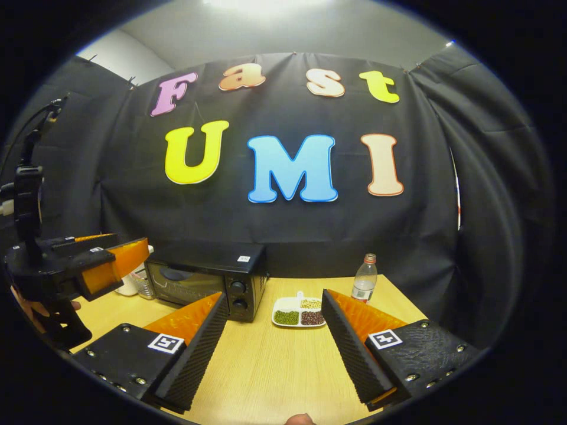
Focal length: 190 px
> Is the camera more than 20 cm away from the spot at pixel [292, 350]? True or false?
True.
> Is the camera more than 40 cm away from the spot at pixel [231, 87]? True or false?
True.
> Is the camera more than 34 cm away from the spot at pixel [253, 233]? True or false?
True.
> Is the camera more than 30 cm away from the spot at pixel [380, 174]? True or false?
True.
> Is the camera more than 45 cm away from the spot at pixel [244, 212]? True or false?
True.
